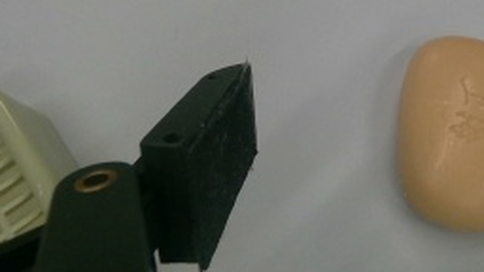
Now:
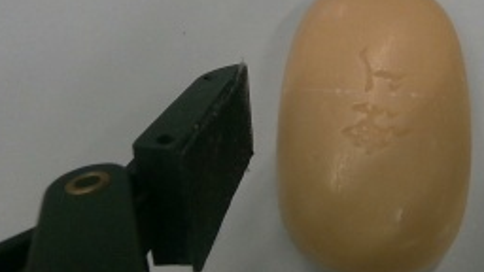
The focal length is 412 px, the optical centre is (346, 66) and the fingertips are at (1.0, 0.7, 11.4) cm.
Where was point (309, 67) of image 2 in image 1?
[423, 85]
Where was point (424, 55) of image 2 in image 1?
out of view
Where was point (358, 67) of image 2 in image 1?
[459, 88]
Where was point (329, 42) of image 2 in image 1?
[438, 70]
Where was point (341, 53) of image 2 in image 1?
[446, 78]
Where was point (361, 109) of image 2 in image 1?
[462, 115]
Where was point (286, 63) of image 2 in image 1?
[402, 82]
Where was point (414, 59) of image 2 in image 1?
out of view
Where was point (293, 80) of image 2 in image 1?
[411, 94]
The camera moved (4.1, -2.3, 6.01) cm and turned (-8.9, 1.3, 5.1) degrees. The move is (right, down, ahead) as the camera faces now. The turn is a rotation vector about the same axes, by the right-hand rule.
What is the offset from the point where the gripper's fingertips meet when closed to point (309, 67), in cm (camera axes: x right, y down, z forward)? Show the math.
Same point in image 1: (423, 85)
Lens distortion: small
Without the rotation = (423, 85) rotated by (8.9, -1.3, -5.1) degrees = (412, 14)
Disparity in x = 412 - 309 = 103 px
Pixels from centre = 412 - 346 = 66 px
Depth = (focal length * move right - pixels from centre * move ahead) / disparity = (412 * 4.1 - 66 * 6.01) / 103 = (1689.2 - 396.66) / 103 = 1292.54 / 103 = 12.5 cm
Right of the camera = (x - centre x) * depth / focal length = (309 - 346) * 12.5 / 412 = -1.1 cm
Down from the camera = (y - centre y) * depth / focal length = (67 - 66) * 12.5 / 412 = 0.0 cm
Offset = (right, down, depth) - fingertips = (-1.1, 0.0, 12.5) - (1.0, 0.7, 11.4) = (-2.1, -0.7, 1.1) cm
Is that point where the fingertips would close? maybe
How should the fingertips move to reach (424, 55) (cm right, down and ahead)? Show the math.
Same point in image 1: out of view, so can't triangulate
Estimated depth ~ 12.0 cm
Right of the camera = (x - centre x) * depth / focal length = (424 - 346) * 12.0 / 412 = 2.3 cm
Down from the camera = (y - centre y) * depth / focal length = (55 - 66) * 12.0 / 412 = -0.3 cm
Offset = (right, down, depth) - fingertips = (2.3, -0.3, 12.0) - (1.0, 0.7, 11.4) = (1.3, -1.0, 0.6) cm
Is that point where the fingertips would close? maybe
